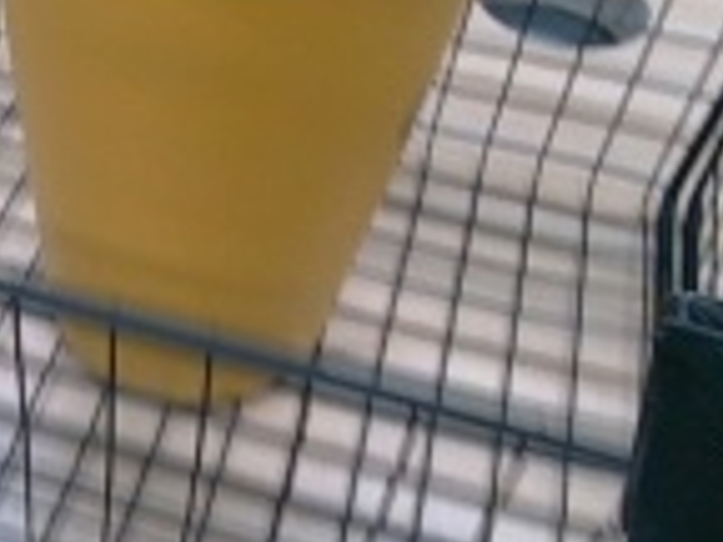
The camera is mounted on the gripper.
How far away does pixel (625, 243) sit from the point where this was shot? Roughly 27.9 cm.
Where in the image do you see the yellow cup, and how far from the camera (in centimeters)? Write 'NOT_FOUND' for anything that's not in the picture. (228, 82), 15.1 cm
